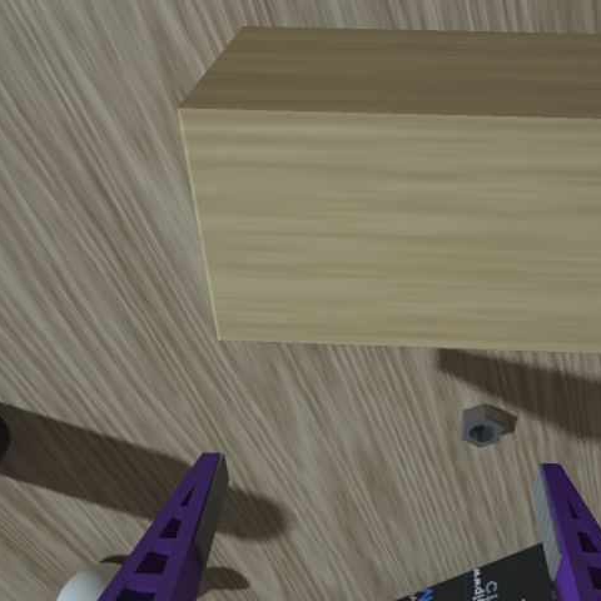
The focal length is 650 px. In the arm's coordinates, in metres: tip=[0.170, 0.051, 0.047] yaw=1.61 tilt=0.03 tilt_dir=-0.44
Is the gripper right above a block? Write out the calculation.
Block: pixel (476, 188)
Where the gripper would land: (388, 304)
Error right in the picture ≈ 0.016 m
Error up in the picture ≈ 0.066 m
Picture right, in the arm's axes = (cos(yaw), sin(yaw)) = (cos(1.61), sin(1.61)) = (-0.039, 0.999)
Picture up, in the arm's axes = (-sin(yaw), cos(yaw)) = (-0.999, -0.039)
Move = error right × picture right + error up × picture up = 0.016 × (-0.039, 0.999) + 0.066 × (-0.999, -0.039) = (-0.067, 0.013) m
New position = tip + move = (0.170, 0.051) + (-0.067, 0.013) = (0.103, 0.064) m
Distance to move = √((-0.067)² + 0.013²) = 0.068 m
Lined up (within 0.02 m)? 0.068 ≥ 0.02, so no
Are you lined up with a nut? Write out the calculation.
Nut: pixel (481, 432)
Where the gripper would land: (388, 304)
Error right in the picture ≈ 0.034 m
Error up in the picture ≈ -0.051 m
Picture right, in the arm's axes = (cos(yaw), sin(yaw)) = (cos(1.61), sin(1.61)) = (-0.039, 0.999)
Picture up, in the arm's axes = (-sin(yaw), cos(yaw)) = (-0.999, -0.039)
Move = error right × picture right + error up × picture up = 0.034 × (-0.039, 0.999) + (-0.051) × (-0.999, -0.039) = (0.050, 0.036) m
New position = tip + move = (0.170, 0.051) + (0.050, 0.036) = (0.220, 0.087) m
Distance to move = √(0.050² + 0.036²) = 0.062 m
Lined up (within 0.02 m)? 0.062 ≥ 0.02, so no
